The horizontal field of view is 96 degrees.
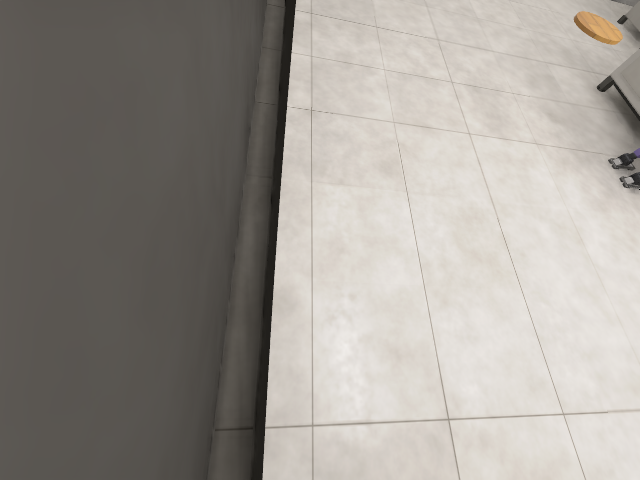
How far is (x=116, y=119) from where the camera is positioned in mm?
288

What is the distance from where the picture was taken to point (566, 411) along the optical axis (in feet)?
4.447

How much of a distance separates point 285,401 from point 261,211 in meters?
0.899

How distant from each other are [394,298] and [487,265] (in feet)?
2.089

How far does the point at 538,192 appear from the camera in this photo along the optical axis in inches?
78.82

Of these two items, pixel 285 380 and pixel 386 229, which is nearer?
pixel 285 380

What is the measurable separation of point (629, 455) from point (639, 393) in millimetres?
331

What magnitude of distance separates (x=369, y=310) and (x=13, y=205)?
1.337 meters

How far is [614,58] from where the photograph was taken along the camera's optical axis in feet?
10.665

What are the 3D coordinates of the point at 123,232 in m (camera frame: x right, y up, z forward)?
(-0.219, 0.008, 0.318)

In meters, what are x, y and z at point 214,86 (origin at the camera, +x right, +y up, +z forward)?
(-0.262, 0.382, 0.711)

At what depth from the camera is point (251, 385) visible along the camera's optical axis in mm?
1158

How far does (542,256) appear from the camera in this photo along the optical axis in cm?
175.1

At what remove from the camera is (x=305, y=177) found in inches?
65.89

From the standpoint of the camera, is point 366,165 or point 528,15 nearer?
point 366,165

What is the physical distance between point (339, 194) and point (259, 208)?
0.469 meters

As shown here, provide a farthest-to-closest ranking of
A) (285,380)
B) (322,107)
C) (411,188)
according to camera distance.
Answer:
1. (322,107)
2. (411,188)
3. (285,380)

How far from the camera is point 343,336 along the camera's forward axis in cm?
131.3

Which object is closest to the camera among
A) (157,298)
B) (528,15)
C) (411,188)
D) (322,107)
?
(157,298)

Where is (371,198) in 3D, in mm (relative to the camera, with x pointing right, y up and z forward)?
(306, 246, 1698)

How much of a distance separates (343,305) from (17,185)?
1283mm

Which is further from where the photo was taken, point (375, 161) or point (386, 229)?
point (375, 161)

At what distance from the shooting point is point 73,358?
9.77 inches
